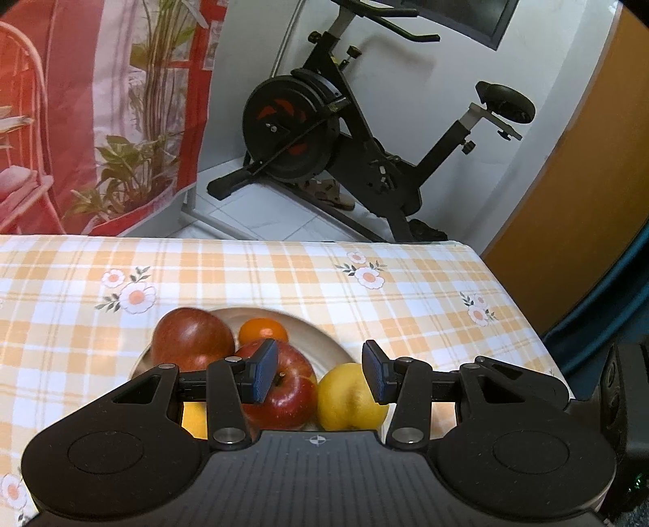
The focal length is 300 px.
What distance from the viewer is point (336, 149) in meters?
1.11

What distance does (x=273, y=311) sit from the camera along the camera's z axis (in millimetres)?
261

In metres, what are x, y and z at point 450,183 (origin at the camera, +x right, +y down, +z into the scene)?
(0.573, -0.395, 1.182)

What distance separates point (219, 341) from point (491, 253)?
73.9 centimetres

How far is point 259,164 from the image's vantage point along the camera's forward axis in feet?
4.22

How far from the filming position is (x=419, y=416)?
68 millimetres

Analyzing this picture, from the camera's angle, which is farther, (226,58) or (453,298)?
(226,58)

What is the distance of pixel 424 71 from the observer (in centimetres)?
98.2

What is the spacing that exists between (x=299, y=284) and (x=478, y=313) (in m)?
0.26

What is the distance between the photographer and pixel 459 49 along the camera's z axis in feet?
2.81

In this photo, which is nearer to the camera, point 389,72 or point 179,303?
point 179,303

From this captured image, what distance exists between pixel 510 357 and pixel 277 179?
119.8cm

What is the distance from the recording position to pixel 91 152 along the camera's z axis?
45.0 centimetres

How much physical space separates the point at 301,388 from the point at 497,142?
124.3 centimetres

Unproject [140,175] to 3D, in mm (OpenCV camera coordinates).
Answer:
(-439, -247, 628)

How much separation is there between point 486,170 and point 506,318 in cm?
93.0

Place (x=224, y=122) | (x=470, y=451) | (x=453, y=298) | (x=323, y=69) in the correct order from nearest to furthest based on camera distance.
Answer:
(x=470, y=451), (x=453, y=298), (x=323, y=69), (x=224, y=122)

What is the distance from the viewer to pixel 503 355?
0.34m

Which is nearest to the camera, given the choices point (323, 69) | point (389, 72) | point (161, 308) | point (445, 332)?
point (161, 308)

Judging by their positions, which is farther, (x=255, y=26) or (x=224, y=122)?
(x=224, y=122)

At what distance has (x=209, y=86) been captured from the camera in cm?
67.9

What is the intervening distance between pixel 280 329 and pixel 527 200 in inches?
26.68

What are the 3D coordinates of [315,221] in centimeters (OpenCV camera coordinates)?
(-1.0, -23.1, 129.7)
